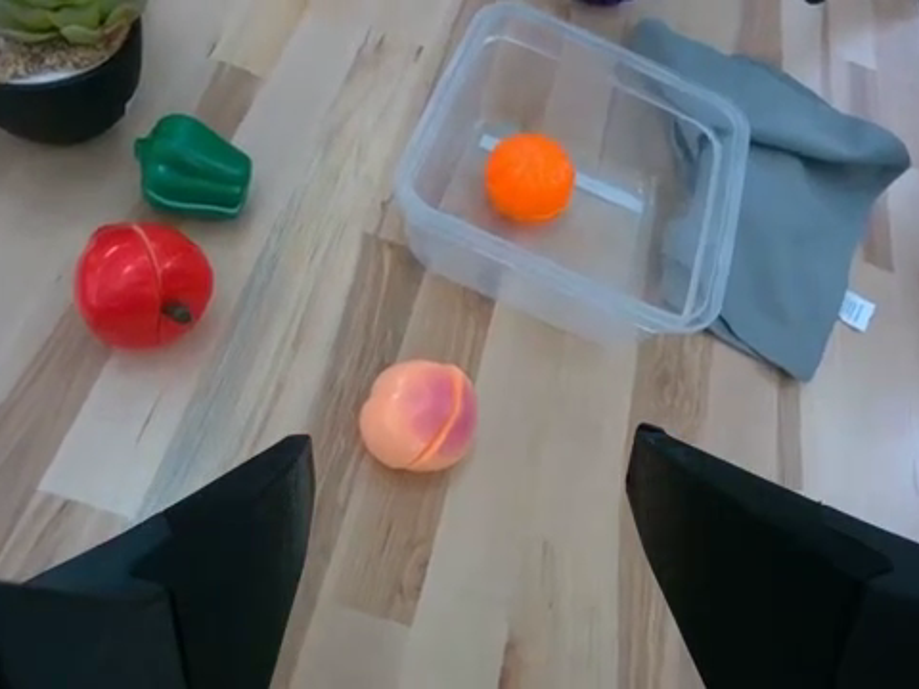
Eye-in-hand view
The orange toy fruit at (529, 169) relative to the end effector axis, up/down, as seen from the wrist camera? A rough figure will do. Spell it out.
up thirty-three millimetres

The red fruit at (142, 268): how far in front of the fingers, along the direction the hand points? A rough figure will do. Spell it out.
one hundred sixty-three millimetres

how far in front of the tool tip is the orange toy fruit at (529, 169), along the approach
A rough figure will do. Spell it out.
two hundred sixty-five millimetres

